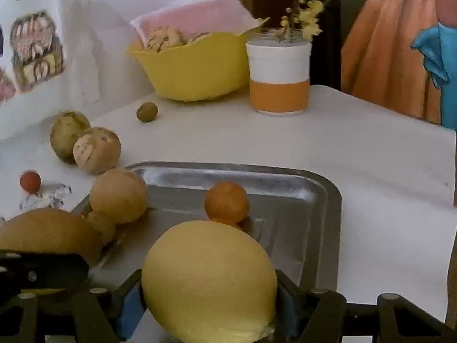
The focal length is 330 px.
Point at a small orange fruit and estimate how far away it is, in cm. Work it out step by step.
Position in the image: (226, 201)
Opposite edges: (205, 197), (249, 207)
Size in the image = sqrt((249 - 205)^2 + (207 - 197)^2) = 45 px
Physical size: about 3.2 cm
Depth = focal length * physical size / size in the image = 330 * 3.2 / 45 = 23.5 cm
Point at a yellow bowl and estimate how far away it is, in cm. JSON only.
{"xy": [206, 68], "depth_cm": 40.9}
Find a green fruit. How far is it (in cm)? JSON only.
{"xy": [70, 125], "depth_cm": 34.1}
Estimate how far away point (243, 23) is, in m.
0.42
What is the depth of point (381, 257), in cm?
19.3
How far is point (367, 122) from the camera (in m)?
0.37
